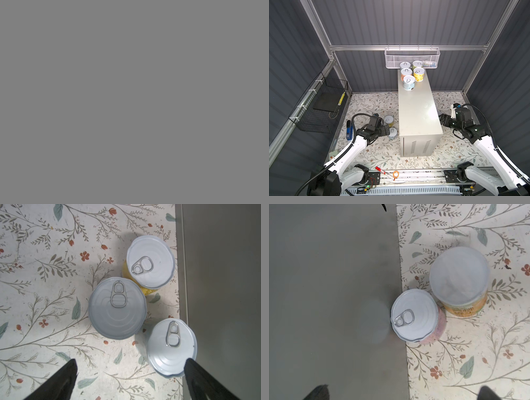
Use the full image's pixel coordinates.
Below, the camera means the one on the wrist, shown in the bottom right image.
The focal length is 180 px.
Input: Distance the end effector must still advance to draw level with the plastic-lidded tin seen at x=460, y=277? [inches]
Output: roughly 5.9 inches
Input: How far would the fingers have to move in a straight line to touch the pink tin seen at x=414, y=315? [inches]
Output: roughly 6.7 inches
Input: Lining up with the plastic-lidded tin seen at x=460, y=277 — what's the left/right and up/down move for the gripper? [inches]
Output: right by 3.0 inches, up by 0.1 inches
